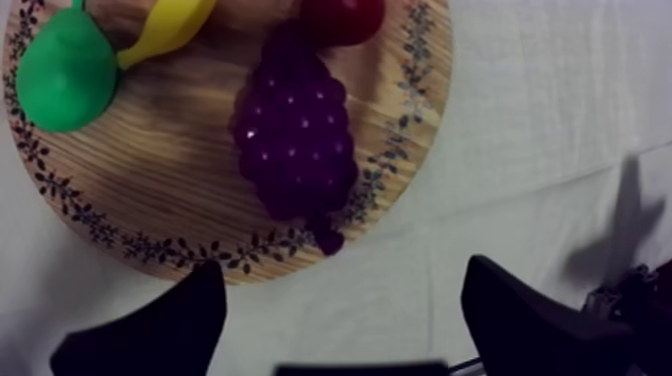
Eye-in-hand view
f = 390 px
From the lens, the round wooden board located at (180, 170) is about 248 mm away.
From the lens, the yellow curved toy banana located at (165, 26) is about 195 mm away.
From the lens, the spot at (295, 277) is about 285 mm away.
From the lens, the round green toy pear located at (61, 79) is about 165 mm away.
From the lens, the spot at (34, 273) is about 250 mm away.
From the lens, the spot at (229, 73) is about 236 mm away.
